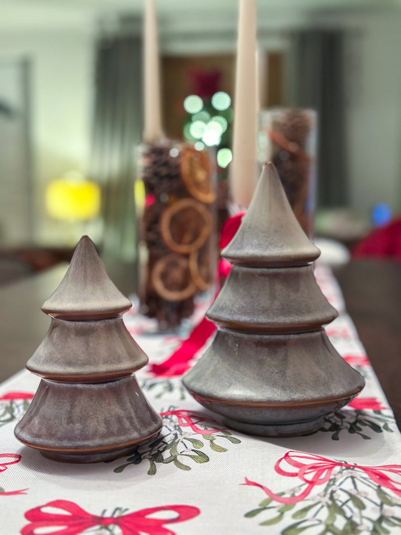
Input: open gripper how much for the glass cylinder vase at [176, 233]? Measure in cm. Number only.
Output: 7.4
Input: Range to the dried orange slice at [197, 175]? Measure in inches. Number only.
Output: 34.8
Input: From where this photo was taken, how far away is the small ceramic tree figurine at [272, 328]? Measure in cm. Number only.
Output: 56.7
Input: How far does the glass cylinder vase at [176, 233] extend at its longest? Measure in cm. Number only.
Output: 18.1
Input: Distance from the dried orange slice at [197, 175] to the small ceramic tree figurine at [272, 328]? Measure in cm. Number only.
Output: 34.6
